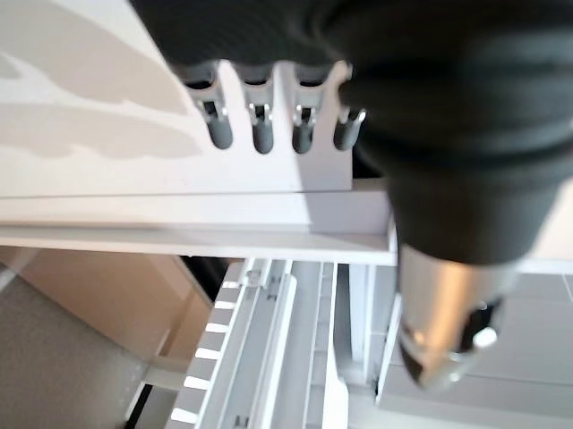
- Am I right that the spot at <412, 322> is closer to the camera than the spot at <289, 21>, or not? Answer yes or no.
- no
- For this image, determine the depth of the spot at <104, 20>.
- 17.8 centimeters
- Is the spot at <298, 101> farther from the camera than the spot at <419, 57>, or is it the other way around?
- the spot at <298, 101>
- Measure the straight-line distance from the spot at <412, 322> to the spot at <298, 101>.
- 10.9 centimeters
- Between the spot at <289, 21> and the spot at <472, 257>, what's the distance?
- 6.9 centimeters
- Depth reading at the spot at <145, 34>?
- 17.8 centimeters
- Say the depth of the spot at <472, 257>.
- 6.8 centimeters
